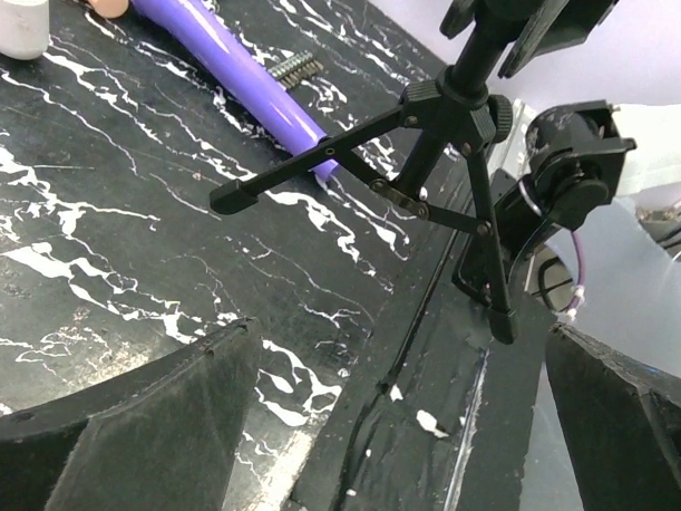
**Project the fingertip-to-small dark toothed strip vector onto the approach axis: how long is it? Tell me briefly.**
Roughly 360 mm ahead of the tips.

**What's the forward offset of the purple microphone from the fingertips along the tool axis? Tell me briefly.**
About 273 mm.

**Check: the purple microphone lies to the left of the end effector?**
yep

**Relative to my gripper, is the small dark toothed strip on the left or the right? Tell me briefly.**
Left for the small dark toothed strip.

